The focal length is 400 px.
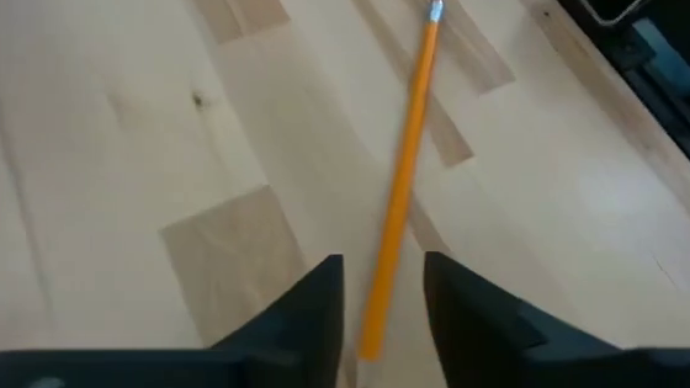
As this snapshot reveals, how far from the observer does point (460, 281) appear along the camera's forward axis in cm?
8.4

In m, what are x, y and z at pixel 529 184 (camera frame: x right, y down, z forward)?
(0.079, -0.004, 0.172)

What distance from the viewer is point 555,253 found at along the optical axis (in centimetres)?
16.2

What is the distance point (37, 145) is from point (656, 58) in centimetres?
28.9

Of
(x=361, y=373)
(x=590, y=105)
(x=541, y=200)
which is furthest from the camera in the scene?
(x=590, y=105)

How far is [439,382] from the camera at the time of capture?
140 mm

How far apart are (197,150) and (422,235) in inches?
3.83

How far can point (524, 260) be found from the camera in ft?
0.52

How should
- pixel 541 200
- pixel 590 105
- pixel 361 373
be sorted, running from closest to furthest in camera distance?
pixel 361 373 < pixel 541 200 < pixel 590 105

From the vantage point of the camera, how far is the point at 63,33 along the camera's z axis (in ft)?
0.58

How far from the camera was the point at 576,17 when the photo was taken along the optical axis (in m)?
0.21

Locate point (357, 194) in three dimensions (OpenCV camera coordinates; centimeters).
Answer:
(0.5, 0.0, 16.3)

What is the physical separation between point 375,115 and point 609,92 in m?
0.12

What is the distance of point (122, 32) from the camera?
180 millimetres

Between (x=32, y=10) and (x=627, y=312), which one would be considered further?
(x=32, y=10)

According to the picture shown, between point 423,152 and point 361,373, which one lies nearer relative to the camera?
point 361,373

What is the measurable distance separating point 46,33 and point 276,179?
12.4 cm

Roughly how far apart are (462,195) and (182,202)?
0.370 ft

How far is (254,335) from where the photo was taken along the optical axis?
0.06m

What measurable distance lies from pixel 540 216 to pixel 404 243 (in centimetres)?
6.0

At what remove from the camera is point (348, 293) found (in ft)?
0.49

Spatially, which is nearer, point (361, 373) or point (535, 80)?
point (361, 373)

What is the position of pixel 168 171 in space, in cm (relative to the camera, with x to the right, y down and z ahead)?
(-7.0, -0.9, 15.9)
